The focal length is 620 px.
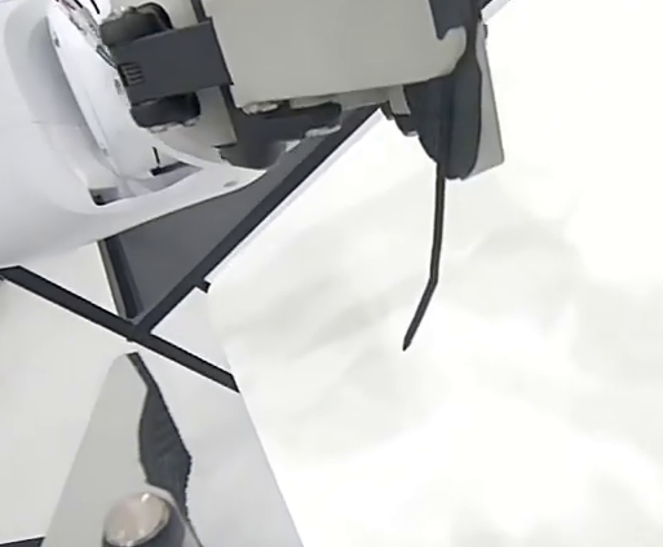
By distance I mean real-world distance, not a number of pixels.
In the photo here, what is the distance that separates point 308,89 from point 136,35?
0.144 ft

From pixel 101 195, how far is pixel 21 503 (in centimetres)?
159.8

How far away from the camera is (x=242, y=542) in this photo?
123.7 cm

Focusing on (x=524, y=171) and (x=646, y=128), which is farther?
(x=524, y=171)

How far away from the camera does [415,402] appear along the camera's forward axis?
1.258 ft

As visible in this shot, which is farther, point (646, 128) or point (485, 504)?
point (646, 128)

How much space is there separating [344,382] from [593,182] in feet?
0.688

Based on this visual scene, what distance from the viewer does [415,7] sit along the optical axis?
0.090 meters

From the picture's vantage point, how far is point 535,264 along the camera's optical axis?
1.233 feet

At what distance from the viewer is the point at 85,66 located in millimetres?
280

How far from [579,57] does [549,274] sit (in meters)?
0.180

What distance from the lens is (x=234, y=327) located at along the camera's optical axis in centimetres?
52.0

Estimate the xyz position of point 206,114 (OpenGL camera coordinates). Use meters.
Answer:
(-0.028, 0.034, -0.149)

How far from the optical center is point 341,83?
104 millimetres

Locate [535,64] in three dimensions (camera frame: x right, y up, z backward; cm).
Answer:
(14.9, 15.4, -45.7)

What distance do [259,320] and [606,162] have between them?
11.18 inches

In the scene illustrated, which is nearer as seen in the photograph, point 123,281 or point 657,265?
point 657,265

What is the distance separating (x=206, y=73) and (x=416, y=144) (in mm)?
385

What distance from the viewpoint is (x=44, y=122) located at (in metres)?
0.291

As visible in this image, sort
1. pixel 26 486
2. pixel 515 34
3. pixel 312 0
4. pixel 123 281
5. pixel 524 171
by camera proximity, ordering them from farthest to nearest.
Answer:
pixel 26 486 > pixel 123 281 > pixel 515 34 > pixel 524 171 > pixel 312 0

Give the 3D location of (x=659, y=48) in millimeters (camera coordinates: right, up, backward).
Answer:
(219, 152, -395)

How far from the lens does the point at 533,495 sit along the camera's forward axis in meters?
0.311

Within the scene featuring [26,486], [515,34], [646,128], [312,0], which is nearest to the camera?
[312,0]
